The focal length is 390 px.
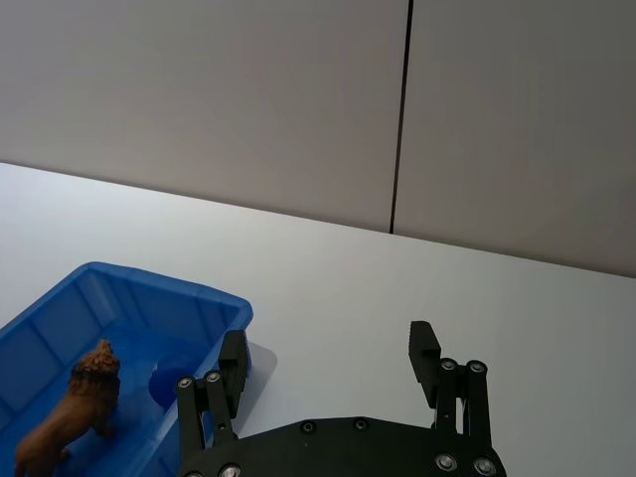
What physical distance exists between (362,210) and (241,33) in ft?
0.811

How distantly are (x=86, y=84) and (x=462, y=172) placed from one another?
0.522 metres

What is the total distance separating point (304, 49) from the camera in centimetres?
41.2

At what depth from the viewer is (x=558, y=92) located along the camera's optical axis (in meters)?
0.346

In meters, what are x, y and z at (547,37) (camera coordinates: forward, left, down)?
(0.327, -0.195, -0.170)

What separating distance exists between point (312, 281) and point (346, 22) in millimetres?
267

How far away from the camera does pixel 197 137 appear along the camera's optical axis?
0.534 meters

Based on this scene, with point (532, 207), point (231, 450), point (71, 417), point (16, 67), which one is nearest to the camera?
point (231, 450)

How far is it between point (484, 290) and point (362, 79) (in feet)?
0.840

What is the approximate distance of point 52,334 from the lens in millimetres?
332

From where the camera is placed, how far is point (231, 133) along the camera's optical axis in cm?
51.0

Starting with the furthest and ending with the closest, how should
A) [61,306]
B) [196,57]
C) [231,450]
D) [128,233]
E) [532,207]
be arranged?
[128,233], [196,57], [532,207], [61,306], [231,450]

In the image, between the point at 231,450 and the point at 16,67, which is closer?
the point at 231,450

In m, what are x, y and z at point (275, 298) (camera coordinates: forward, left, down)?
(0.416, 0.043, 0.063)

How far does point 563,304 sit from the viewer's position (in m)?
0.389

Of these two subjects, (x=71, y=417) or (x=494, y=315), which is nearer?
(x=71, y=417)

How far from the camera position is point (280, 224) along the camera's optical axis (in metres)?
0.522

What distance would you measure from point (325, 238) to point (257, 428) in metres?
0.248

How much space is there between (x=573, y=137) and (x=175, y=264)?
0.441 metres

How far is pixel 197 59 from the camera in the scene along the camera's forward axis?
0.466 metres

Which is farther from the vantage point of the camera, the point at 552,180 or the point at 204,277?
the point at 204,277

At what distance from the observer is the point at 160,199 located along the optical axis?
1.931ft

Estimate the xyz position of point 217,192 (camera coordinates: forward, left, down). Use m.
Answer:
(0.578, 0.147, -0.069)
